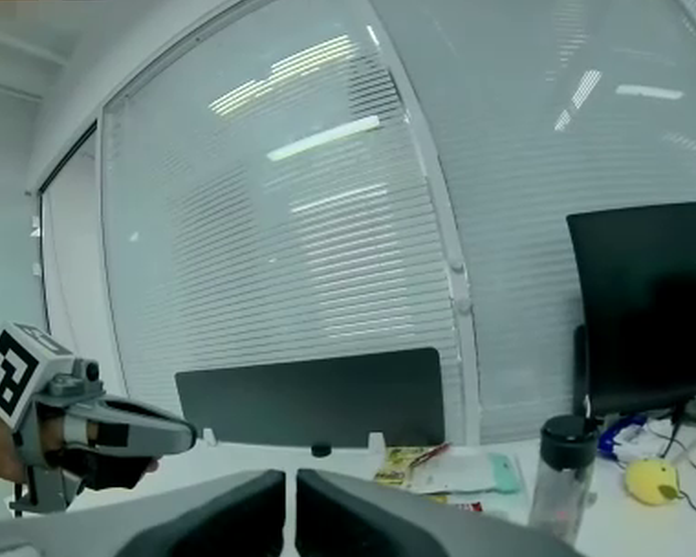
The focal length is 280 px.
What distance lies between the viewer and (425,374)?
1.972ft

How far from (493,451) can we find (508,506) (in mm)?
188

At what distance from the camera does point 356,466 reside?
1.825 feet

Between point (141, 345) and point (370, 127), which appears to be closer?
point (370, 127)

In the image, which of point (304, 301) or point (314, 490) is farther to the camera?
point (304, 301)

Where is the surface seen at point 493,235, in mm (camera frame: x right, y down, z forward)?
(335, -105, 633)

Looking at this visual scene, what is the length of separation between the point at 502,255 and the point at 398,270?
0.243 m

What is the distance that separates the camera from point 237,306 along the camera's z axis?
2.507 feet

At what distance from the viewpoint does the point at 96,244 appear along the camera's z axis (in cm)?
102.7

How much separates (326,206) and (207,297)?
0.456 metres

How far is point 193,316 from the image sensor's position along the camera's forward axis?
79.9 cm

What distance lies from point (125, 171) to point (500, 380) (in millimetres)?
1535

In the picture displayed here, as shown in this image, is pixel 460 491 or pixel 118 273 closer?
pixel 460 491

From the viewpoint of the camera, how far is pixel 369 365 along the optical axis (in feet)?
2.069

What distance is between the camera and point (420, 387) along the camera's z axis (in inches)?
23.66

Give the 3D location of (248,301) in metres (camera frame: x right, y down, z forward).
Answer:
(-0.284, 0.061, 0.756)

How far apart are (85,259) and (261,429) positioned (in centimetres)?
129.2

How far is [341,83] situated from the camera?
757 mm

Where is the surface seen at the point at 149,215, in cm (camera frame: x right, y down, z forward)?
(-73.5, -27.3, 89.1)

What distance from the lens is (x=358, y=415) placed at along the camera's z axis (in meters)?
0.626

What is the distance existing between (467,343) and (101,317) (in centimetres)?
148.3

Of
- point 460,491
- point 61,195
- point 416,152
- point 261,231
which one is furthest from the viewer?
point 61,195

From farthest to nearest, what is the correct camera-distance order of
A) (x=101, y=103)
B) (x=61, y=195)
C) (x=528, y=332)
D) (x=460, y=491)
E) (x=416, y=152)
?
(x=61, y=195)
(x=101, y=103)
(x=416, y=152)
(x=528, y=332)
(x=460, y=491)
